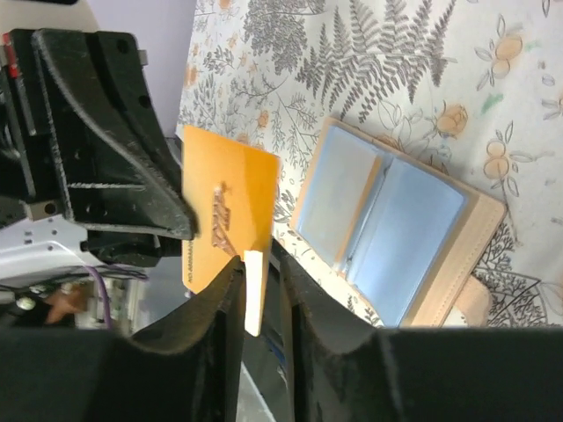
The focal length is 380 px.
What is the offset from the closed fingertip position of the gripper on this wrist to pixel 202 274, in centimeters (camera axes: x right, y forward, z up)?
(-3.0, 2.9, -1.0)

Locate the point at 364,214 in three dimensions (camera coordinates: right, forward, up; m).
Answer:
(0.057, 0.266, -0.003)

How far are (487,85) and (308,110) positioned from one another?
0.520ft

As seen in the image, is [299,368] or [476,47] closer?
[299,368]

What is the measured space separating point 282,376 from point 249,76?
0.320m

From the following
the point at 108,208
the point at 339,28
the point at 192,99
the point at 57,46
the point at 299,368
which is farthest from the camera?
the point at 192,99

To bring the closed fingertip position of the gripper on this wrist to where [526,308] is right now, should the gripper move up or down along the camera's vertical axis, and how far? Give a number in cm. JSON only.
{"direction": "down", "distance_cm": 2.7}

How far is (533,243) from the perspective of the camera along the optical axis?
0.613 feet

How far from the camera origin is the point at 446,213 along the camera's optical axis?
20.9 cm

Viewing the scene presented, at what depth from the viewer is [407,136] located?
9.83 inches

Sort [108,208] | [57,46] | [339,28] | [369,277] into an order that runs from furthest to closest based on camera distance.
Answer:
[339,28] > [369,277] > [108,208] > [57,46]

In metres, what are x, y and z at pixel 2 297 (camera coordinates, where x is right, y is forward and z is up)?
(-0.545, 0.710, -0.169)

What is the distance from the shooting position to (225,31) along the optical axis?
489 millimetres

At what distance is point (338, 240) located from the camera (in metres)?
0.287

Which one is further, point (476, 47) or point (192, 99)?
point (192, 99)

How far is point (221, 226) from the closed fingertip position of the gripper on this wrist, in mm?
27

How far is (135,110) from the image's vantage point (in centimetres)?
19.5

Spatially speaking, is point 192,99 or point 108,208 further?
point 192,99

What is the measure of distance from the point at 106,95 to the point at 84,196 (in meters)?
0.055

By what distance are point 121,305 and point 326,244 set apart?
3.017ft

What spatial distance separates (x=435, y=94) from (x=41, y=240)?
41.2cm

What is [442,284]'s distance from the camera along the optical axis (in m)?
0.216

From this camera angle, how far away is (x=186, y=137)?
0.163 meters

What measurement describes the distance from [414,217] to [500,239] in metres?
0.046

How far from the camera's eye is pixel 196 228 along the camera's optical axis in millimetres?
174

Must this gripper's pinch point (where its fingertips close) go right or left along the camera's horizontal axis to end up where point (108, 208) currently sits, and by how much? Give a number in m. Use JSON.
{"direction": "left", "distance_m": 0.088}

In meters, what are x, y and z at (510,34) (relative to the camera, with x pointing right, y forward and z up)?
(0.116, 0.197, 0.089)
